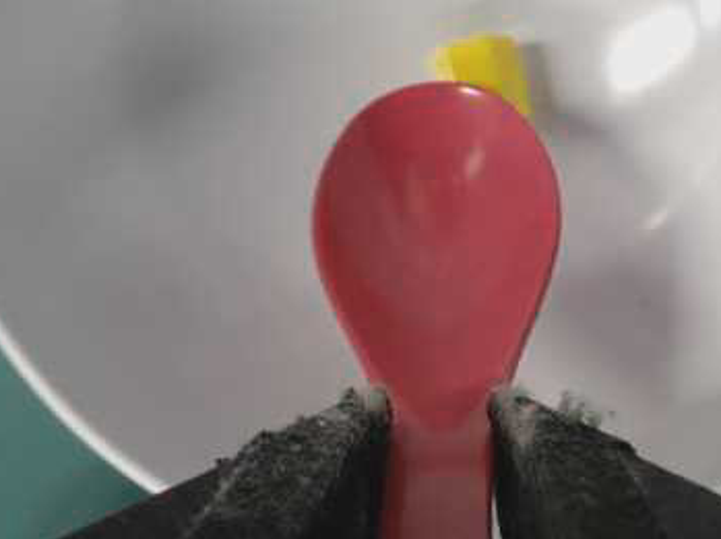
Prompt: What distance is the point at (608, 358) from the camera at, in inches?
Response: roughly 8.2 in

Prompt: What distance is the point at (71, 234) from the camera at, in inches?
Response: roughly 8.2 in

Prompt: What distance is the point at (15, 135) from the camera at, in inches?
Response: roughly 8.3 in

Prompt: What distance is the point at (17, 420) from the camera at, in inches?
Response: roughly 10.9 in

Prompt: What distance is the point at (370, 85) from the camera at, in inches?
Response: roughly 9.3 in

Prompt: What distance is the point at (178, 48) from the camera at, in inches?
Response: roughly 9.2 in

